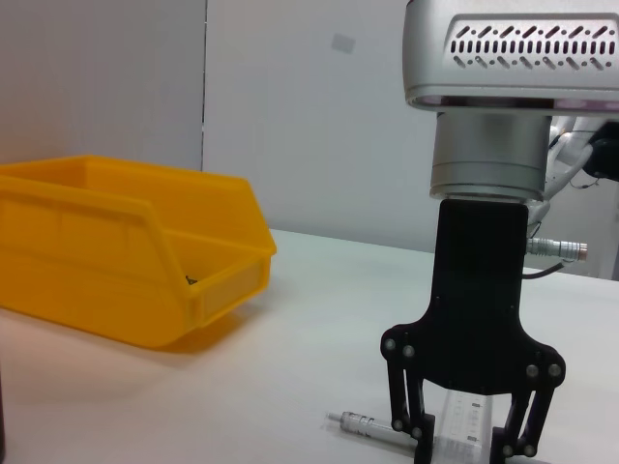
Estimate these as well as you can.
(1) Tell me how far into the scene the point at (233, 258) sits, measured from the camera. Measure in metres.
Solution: roughly 0.534 metres
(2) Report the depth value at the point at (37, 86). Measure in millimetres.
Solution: roughly 534 millimetres
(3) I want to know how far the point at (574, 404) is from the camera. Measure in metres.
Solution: roughly 0.426 metres
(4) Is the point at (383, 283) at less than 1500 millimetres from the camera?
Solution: yep
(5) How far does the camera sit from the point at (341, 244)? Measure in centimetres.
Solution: roughly 78.3 centimetres
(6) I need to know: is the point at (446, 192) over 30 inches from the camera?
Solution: nope
